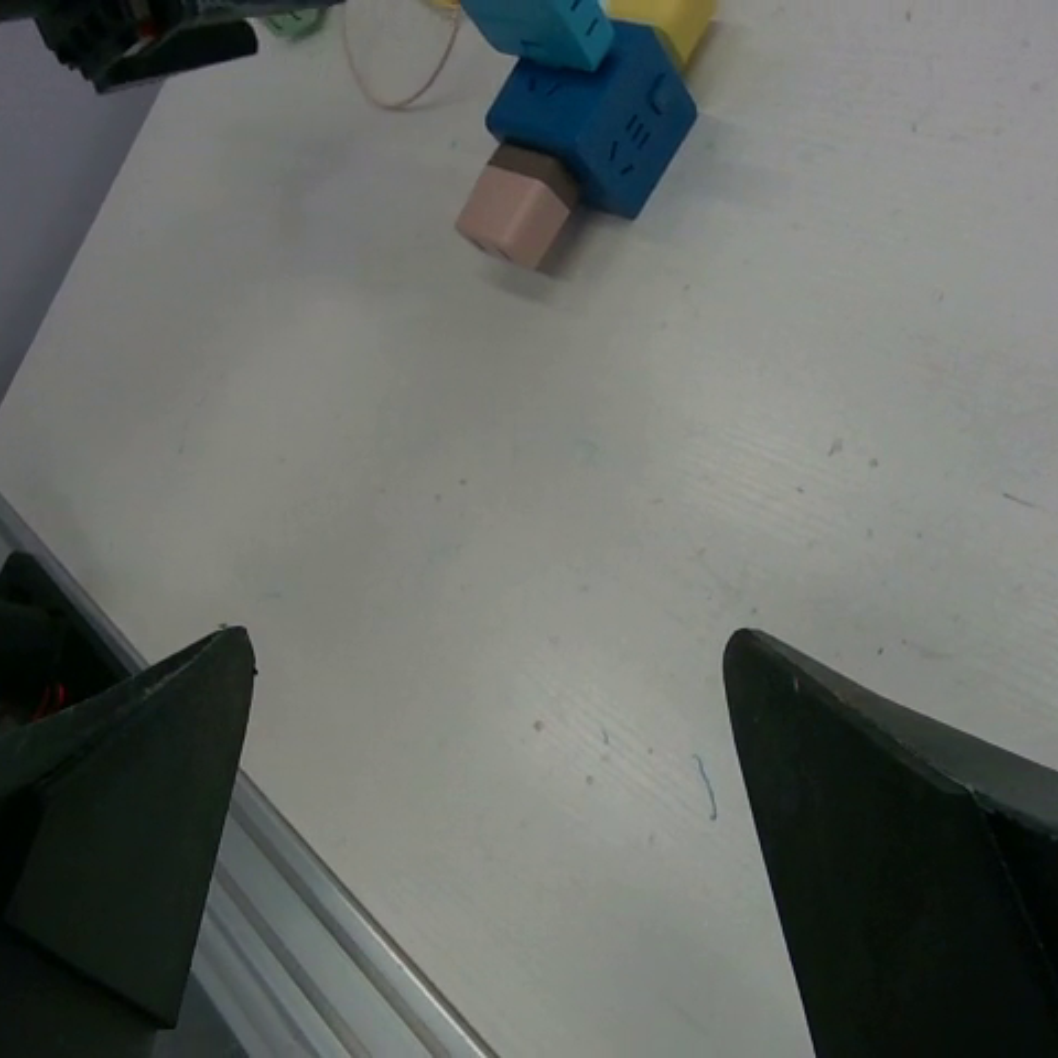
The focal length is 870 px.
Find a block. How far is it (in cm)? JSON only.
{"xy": [613, 122], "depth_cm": 35.9}
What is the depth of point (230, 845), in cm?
43.9
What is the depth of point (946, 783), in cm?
8.0
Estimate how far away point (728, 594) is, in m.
0.330
